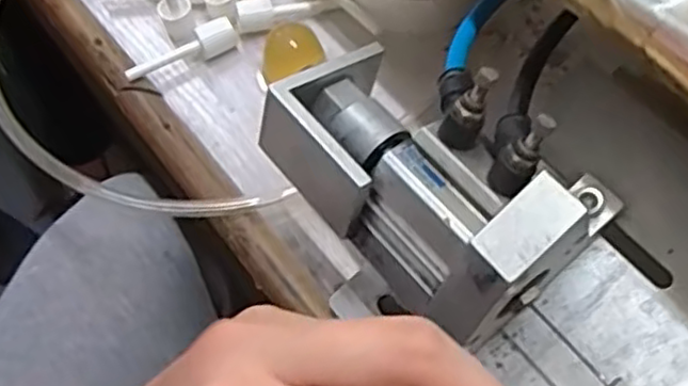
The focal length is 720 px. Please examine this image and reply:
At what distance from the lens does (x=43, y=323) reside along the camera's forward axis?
0.411 metres

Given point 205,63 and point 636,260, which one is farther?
point 205,63

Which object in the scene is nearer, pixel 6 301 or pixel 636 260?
pixel 636 260

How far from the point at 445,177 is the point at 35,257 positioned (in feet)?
0.902

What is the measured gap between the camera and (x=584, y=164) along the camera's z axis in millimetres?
303

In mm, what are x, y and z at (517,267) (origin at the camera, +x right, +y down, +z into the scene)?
(58, 25, 241)

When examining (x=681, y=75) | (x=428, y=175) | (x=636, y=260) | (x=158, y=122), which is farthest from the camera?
(x=158, y=122)

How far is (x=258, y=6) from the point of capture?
415 millimetres

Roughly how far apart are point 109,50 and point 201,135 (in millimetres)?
81

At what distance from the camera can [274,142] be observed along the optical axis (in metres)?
0.304

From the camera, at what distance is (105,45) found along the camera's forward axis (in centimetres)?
41.7

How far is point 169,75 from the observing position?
1.372 feet

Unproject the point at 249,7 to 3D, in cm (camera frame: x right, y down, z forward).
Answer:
(-5.5, -10.7, 41.5)

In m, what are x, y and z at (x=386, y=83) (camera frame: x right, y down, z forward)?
(0.025, -0.063, 0.417)

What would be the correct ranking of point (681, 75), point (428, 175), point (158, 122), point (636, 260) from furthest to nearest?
point (158, 122) → point (636, 260) → point (428, 175) → point (681, 75)

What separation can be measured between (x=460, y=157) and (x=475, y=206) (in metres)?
0.019

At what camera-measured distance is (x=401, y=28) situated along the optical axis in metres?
0.406

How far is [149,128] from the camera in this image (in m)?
0.396

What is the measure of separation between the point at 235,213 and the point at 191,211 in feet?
0.070

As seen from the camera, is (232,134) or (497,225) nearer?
(497,225)

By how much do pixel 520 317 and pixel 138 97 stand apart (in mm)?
235

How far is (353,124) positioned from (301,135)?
1.01 inches

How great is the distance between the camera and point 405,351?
0.173 m
